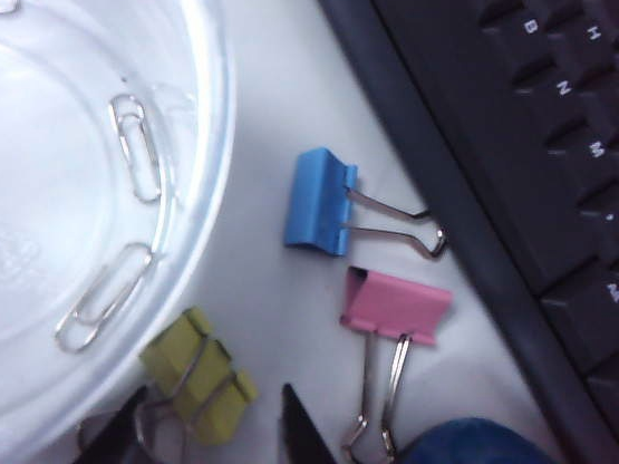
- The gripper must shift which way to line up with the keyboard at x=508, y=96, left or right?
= right
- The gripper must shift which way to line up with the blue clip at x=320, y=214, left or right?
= right
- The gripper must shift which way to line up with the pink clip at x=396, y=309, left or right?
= right
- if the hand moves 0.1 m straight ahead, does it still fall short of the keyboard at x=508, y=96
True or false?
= false
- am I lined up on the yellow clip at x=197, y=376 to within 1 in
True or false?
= true
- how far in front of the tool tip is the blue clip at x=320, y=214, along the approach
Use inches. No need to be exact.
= 2
